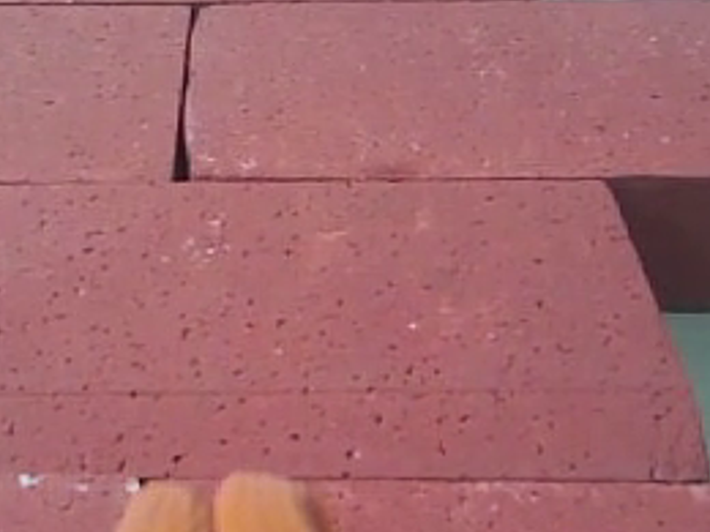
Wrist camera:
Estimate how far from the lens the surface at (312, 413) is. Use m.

0.312 meters

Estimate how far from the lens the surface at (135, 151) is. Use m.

0.401 meters

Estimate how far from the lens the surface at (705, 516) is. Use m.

0.293 meters

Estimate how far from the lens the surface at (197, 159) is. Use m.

0.400 meters

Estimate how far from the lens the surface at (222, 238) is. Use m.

0.366 meters

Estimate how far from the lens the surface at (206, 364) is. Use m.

0.324 meters

